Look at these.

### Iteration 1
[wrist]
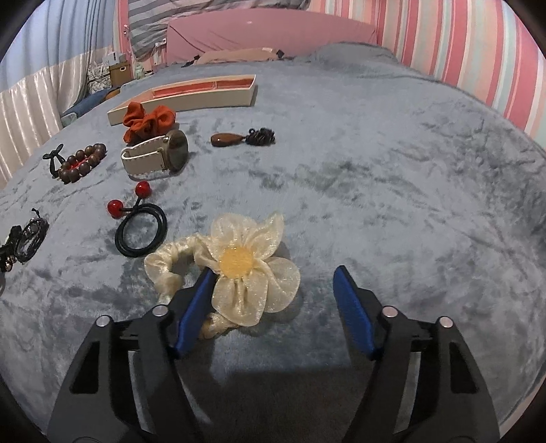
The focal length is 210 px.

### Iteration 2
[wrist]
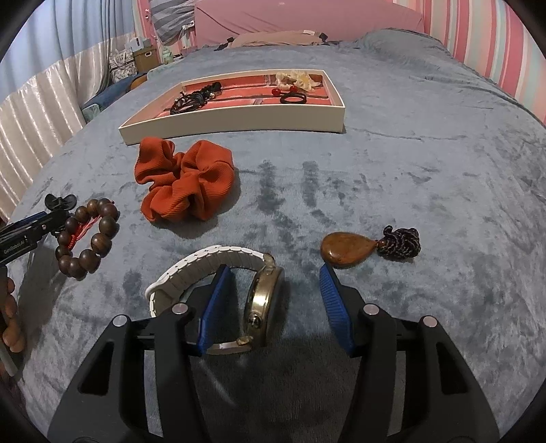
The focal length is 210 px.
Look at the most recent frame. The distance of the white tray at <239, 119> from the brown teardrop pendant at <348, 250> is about 19.7 centimeters.
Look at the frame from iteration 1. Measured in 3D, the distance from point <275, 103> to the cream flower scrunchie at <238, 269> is 36.9 centimeters.

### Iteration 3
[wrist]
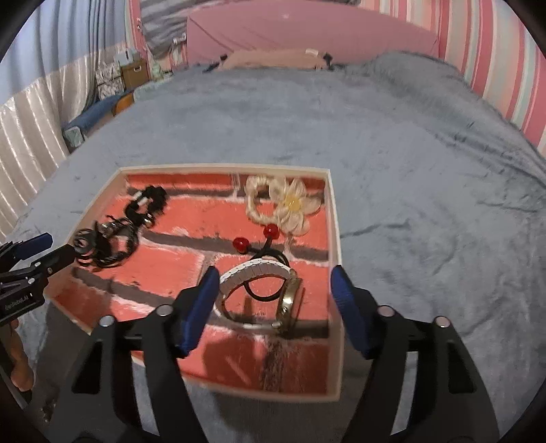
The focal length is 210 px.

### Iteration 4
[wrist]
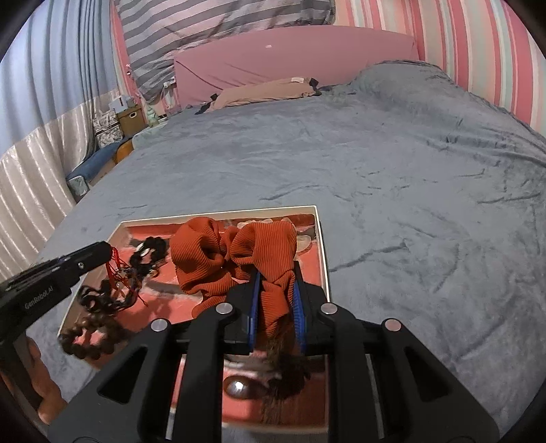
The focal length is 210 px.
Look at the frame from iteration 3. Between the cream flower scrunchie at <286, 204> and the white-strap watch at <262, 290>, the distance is 9.5 centimeters.
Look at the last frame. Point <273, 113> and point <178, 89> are 116.8 centimeters apart.
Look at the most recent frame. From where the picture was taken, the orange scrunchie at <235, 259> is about 11.2 centimeters away.
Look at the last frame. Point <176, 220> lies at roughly 29.3 centimeters from the camera.
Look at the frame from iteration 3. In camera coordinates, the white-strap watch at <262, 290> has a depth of 18.4 centimeters.
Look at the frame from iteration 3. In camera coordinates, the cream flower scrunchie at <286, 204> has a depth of 22.9 centimeters.
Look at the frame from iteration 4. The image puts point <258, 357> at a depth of 15.7 centimeters.
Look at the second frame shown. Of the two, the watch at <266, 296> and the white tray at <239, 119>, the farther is the white tray.
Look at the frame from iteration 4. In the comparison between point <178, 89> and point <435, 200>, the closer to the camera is point <435, 200>.
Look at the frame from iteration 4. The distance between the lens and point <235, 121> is 78.5 centimeters.
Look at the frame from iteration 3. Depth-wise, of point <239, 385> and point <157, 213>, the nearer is point <239, 385>.
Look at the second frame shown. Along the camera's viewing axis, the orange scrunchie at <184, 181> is 12.9 centimeters out.
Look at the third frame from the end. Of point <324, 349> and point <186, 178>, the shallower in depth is point <324, 349>.
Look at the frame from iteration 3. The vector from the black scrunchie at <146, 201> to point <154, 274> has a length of 12.5 centimeters.
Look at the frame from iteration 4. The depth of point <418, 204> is 27.6 centimeters.
